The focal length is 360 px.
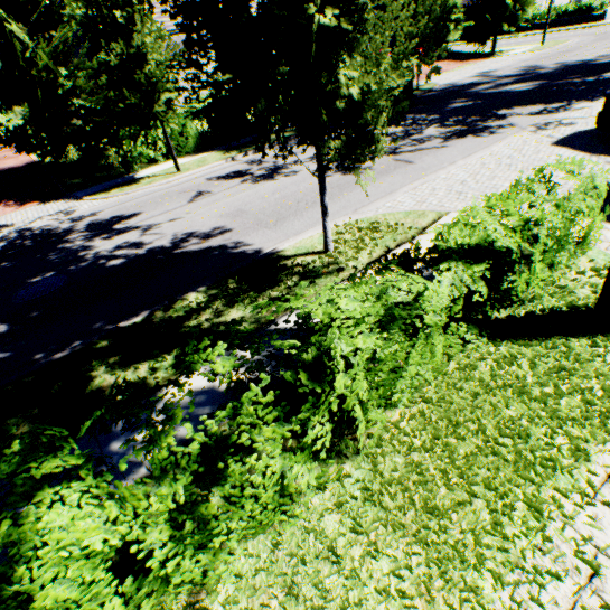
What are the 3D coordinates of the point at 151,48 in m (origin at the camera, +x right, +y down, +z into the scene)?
(-5.00, -8.31, 11.96)

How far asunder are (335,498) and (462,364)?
2.25 meters

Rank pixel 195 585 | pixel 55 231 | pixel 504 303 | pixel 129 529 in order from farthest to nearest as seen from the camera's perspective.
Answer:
pixel 55 231, pixel 504 303, pixel 195 585, pixel 129 529

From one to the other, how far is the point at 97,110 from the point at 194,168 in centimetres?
540

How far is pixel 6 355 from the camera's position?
6.20 metres

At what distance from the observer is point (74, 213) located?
12.8 m

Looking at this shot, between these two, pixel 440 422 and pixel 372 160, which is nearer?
pixel 440 422

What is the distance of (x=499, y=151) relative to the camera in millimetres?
10662

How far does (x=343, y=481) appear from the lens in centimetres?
337

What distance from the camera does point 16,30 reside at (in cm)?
1265

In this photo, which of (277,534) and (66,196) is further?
(66,196)

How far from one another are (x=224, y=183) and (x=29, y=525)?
40.0ft

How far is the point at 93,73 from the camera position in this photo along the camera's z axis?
13810 mm

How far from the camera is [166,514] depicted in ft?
7.69

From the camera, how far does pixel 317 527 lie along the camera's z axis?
315 centimetres

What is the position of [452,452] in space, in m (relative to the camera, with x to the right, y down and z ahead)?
(1.45, 1.46, 3.48)

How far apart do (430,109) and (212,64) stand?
11964 mm

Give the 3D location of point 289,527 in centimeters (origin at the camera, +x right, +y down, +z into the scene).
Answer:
(-14, 201, 313)

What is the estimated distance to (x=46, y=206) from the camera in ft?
46.6

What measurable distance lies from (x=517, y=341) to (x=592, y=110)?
12733 mm

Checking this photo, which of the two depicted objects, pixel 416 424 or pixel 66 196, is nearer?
pixel 416 424

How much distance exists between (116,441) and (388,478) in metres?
3.15

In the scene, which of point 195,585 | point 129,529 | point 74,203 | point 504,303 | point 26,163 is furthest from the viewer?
point 26,163
